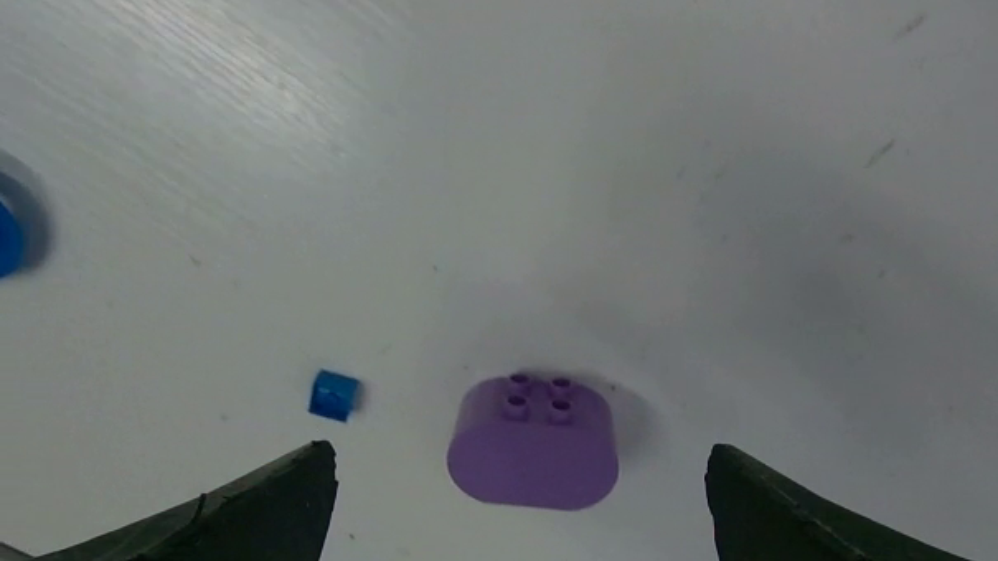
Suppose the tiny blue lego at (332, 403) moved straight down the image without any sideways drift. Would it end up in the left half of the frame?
yes
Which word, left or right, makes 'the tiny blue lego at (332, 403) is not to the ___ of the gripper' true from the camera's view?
right
